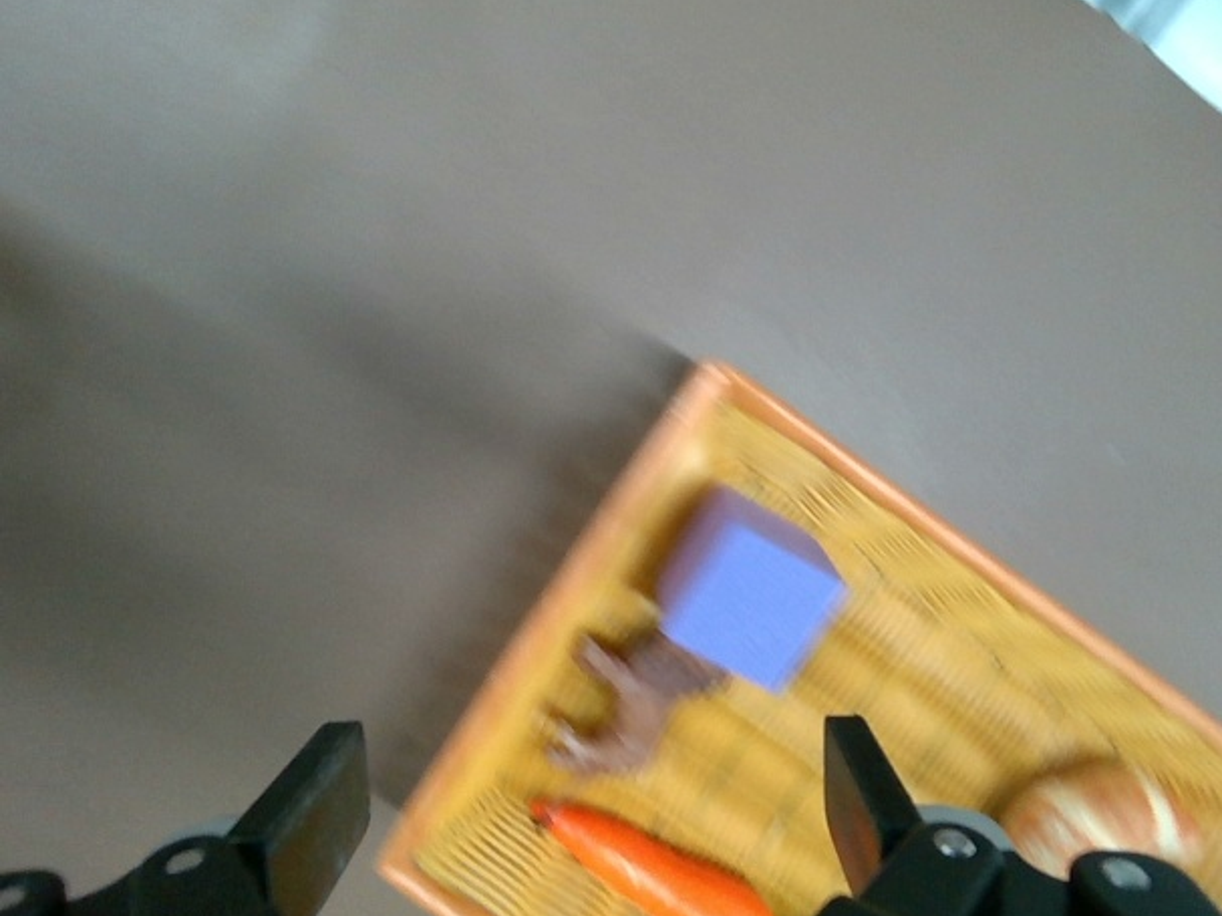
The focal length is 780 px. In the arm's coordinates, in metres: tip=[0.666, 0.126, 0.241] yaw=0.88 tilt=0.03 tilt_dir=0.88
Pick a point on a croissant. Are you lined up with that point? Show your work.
Croissant: at (1098, 816)
Going straight down, the gripper lands at: (609, 541)
Offset right in the image ≈ 0.242 m
Offset up in the image ≈ -0.157 m
Image right, in the arm's axes = (cos(yaw), sin(yaw)) = (cos(0.88), sin(0.88)) = (0.637, 0.771)
Image up, in the arm's axes = (-sin(yaw), cos(yaw)) = (-0.771, 0.637)
Move = offset right * image right + offset up * image up = 0.242 * (0.637, 0.771) + (-0.157) * (-0.771, 0.637) = (0.275, 0.087) m
Target = tip + move = (0.666, 0.126) + (0.275, 0.087) = (0.941, 0.213) m
Length of the move = sqrt(0.275^2 + 0.087^2) = 0.288 m
Lined up (within 0.02 m)? 0.288 >= 0.02, so no
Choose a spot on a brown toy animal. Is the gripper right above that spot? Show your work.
Brown toy animal: at (637, 695)
Going straight down, the gripper lands at: (609, 541)
Offset right in the image ≈ 0.011 m
Offset up in the image ≈ -0.086 m
Image right, in the arm's axes = (cos(yaw), sin(yaw)) = (cos(0.88), sin(0.88)) = (0.637, 0.771)
Image up, in the arm's axes = (-sin(yaw), cos(yaw)) = (-0.771, 0.637)
Move = offset right * image right + offset up * image up = 0.011 * (0.637, 0.771) + (-0.086) * (-0.771, 0.637) = (0.073, -0.046) m
Target = tip + move = (0.666, 0.126) + (0.073, -0.046) = (0.739, 0.080) m
Length of the move = sqrt(0.073^2 + (-0.046)^2) = 0.086 m
Lined up (within 0.02 m)? 0.086 >= 0.02, so no
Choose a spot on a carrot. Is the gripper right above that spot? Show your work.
Carrot: at (645, 866)
Going straight down, the gripper lands at: (609, 541)
Offset right in the image ≈ 0.013 m
Offset up in the image ≈ -0.185 m
Image right, in the arm's axes = (cos(yaw), sin(yaw)) = (cos(0.88), sin(0.88)) = (0.637, 0.771)
Image up, in the arm's axes = (-sin(yaw), cos(yaw)) = (-0.771, 0.637)
Move = offset right * image right + offset up * image up = 0.013 * (0.637, 0.771) + (-0.185) * (-0.771, 0.637) = (0.151, -0.108) m
Target = tip + move = (0.666, 0.126) + (0.151, -0.108) = (0.817, 0.018) m
Length of the move = sqrt(0.151^2 + (-0.108)^2) = 0.186 m
Lined up (within 0.02 m)? 0.186 >= 0.02, so no
